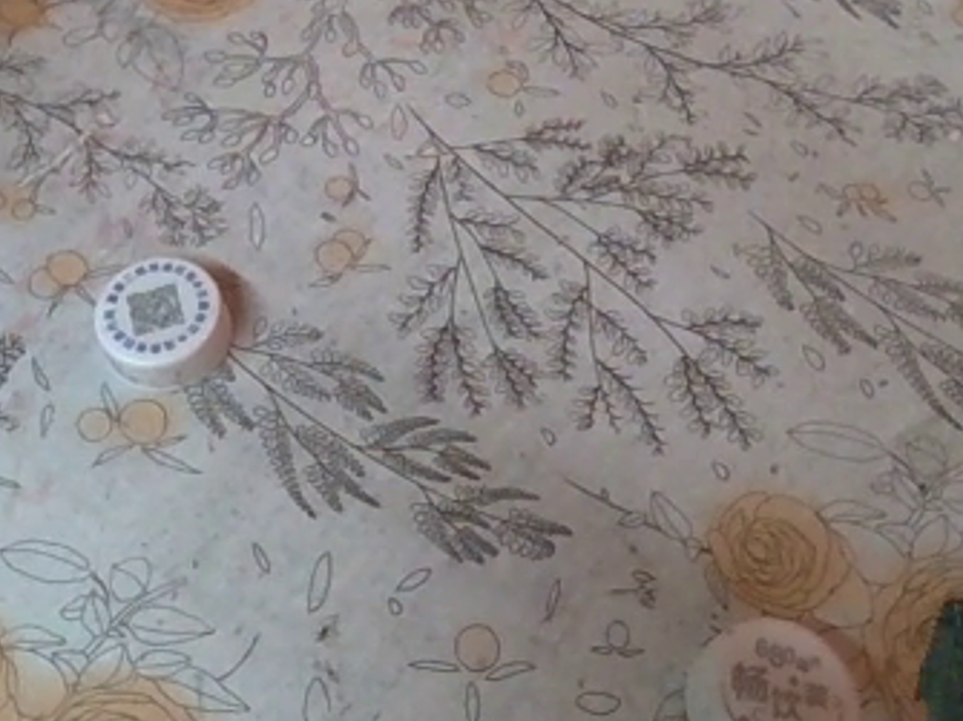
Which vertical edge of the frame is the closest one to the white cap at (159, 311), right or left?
left
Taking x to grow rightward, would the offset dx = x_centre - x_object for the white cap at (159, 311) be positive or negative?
positive
